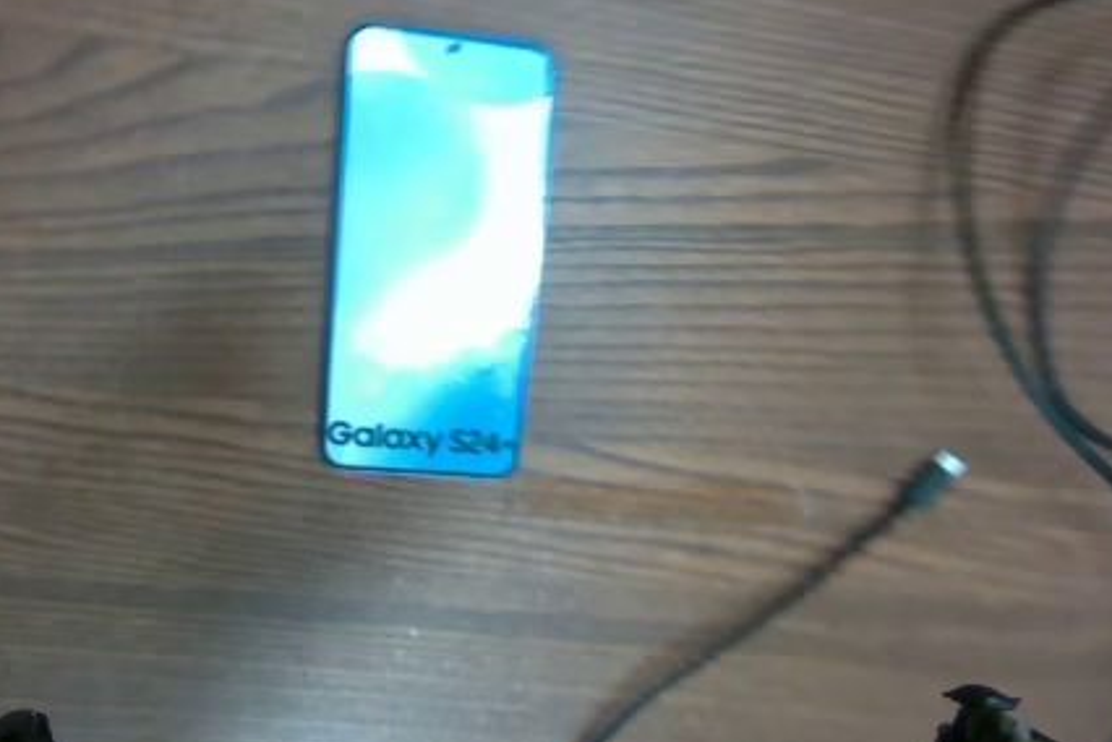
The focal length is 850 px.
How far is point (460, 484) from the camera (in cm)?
33.4
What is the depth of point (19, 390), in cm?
30.5
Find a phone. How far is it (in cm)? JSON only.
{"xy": [445, 181], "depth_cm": 30.4}
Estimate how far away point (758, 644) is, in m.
0.36
